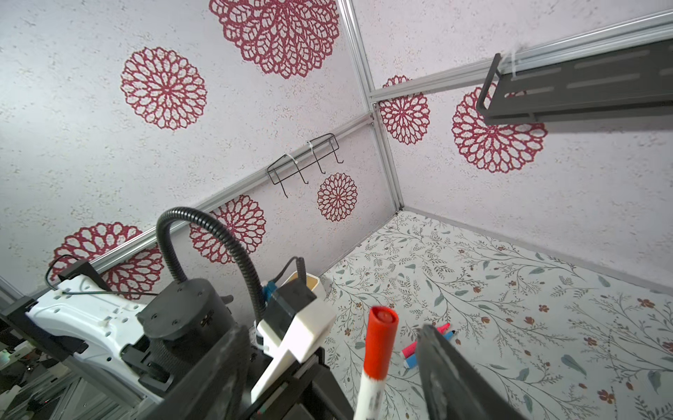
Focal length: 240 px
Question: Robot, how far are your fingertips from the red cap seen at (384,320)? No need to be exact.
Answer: 6 cm

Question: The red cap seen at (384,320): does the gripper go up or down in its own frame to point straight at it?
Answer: down

